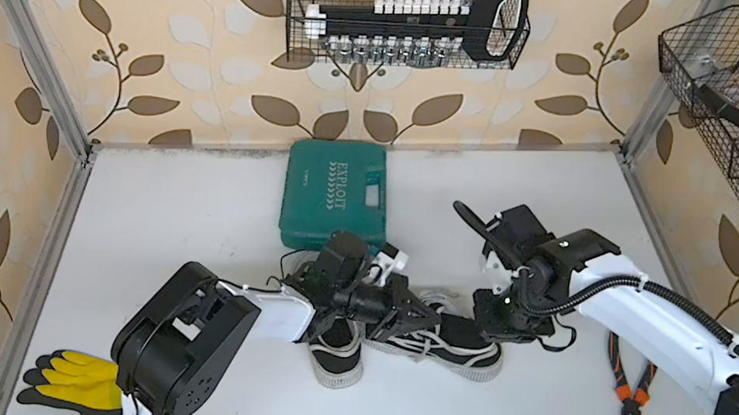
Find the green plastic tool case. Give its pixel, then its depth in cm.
(333, 188), 109.2 cm
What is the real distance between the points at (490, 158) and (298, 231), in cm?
46.6
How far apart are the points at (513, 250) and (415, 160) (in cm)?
53.4
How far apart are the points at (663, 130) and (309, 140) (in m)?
0.73
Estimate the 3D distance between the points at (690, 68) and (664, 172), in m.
0.35
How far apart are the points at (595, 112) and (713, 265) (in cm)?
36.8
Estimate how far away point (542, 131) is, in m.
1.24
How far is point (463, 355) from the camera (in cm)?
86.2
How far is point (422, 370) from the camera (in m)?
0.92
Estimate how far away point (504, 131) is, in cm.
123.7
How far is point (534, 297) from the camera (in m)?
0.66
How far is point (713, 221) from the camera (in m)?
1.02
